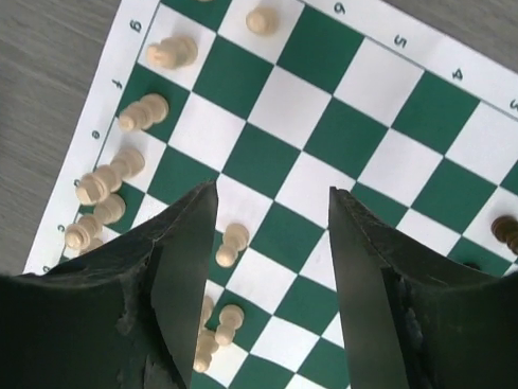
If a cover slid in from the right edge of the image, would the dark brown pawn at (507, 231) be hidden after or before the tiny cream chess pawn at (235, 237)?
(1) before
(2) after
(1)
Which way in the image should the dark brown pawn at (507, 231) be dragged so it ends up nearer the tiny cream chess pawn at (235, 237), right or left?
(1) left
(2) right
(1)
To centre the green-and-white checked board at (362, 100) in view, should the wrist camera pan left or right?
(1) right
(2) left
(1)
